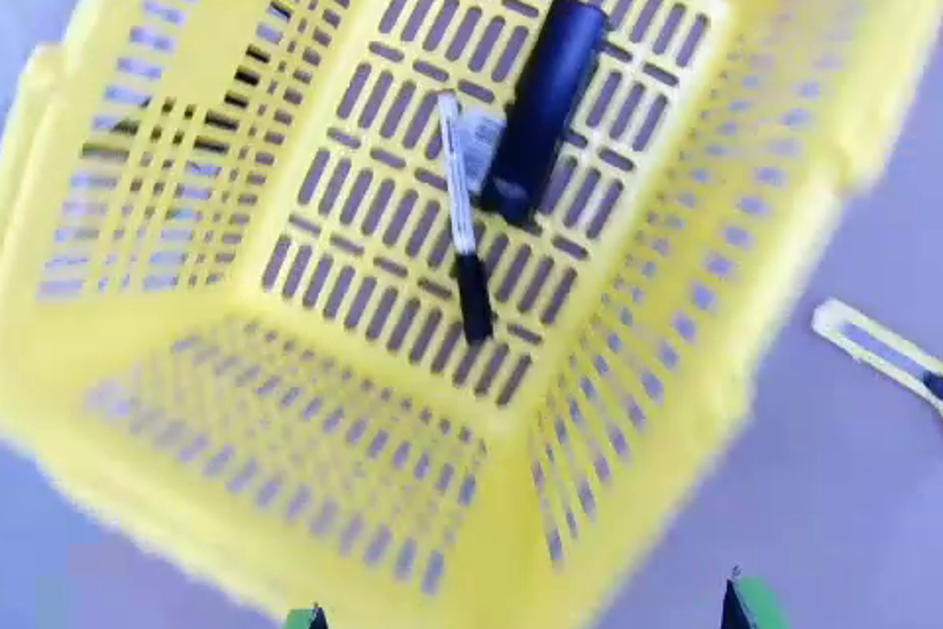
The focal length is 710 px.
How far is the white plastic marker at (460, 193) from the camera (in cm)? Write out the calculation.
Real span ≈ 13.2 cm
Opposite edges: (447, 92), (480, 340)
Span in pixels = √((480 - 447)² + (340 - 92)²) = 250 px
Distance = focal length · real span / span in pixels = 710 · 13.2 / 250 = 37.5 cm
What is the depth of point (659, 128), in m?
0.35
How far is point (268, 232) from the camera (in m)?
0.38
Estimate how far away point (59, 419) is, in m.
0.24
